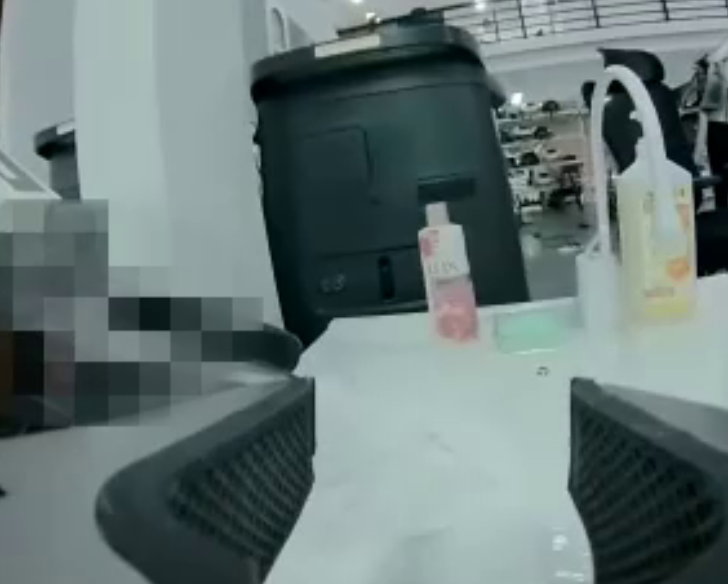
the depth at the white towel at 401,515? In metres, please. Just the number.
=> 0.285
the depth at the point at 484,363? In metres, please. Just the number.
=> 0.515
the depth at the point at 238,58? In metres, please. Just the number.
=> 0.663
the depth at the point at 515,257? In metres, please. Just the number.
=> 0.762
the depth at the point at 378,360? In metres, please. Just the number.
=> 0.566
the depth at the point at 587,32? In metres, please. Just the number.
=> 4.196
